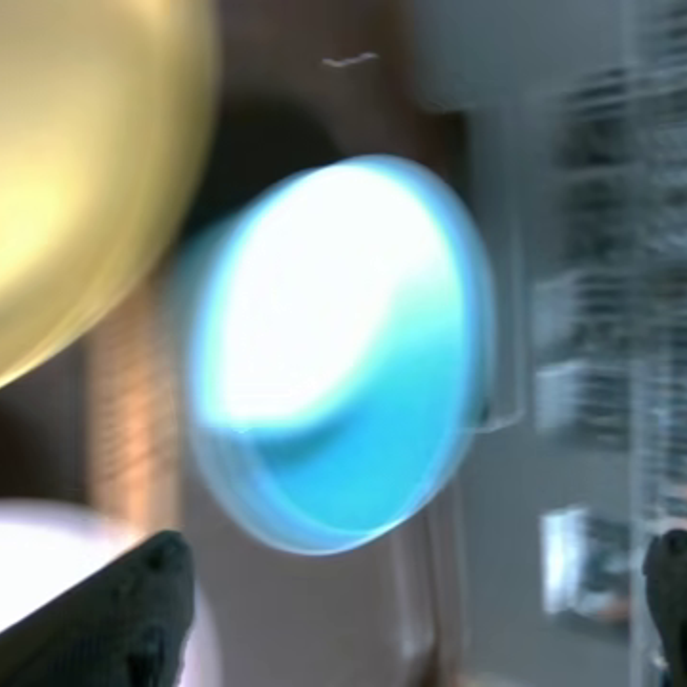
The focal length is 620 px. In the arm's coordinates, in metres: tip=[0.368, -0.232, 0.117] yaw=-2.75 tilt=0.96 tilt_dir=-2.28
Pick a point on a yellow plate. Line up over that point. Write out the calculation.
Yellow plate: pixel (8, 113)
Where the gripper would land: (69, 444)
Offset right in the picture ~ -0.013 m
Offset up in the picture ~ 0.086 m
Picture right, in the arm's axes = (cos(yaw), sin(yaw)) = (cos(-2.75), sin(-2.75)) = (-0.924, -0.382)
Picture up, in the arm's axes = (-sin(yaw), cos(yaw)) = (0.382, -0.924)
Move = offset right * picture right + offset up * picture up = -0.013 * (-0.924, -0.382) + 0.086 * (0.382, -0.924) = (0.045, -0.074) m
New position = tip + move = (0.368, -0.232) + (0.045, -0.074) = (0.413, -0.306) m
Length of the move = sqrt(0.045**2 + (-0.074)**2) = 0.087 m
Lined up already (within 0.02 m)? 0.087 >= 0.02, so no
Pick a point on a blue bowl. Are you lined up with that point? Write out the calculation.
Blue bowl: pixel (334, 306)
Where the gripper would land: (69, 444)
Offset right in the picture ~ 0.096 m
Offset up in the picture ~ 0.037 m
Picture right, in the arm's axes = (cos(yaw), sin(yaw)) = (cos(-2.75), sin(-2.75)) = (-0.924, -0.382)
Picture up, in the arm's axes = (-sin(yaw), cos(yaw)) = (0.382, -0.924)
Move = offset right * picture right + offset up * picture up = 0.096 * (-0.924, -0.382) + 0.037 * (0.382, -0.924) = (-0.075, -0.071) m
New position = tip + move = (0.368, -0.232) + (-0.075, -0.071) = (0.293, -0.303) m
Length of the move = sqrt((-0.075)**2 + (-0.071)**2) = 0.103 m
Lined up (within 0.02 m)? 0.103 >= 0.02, so no
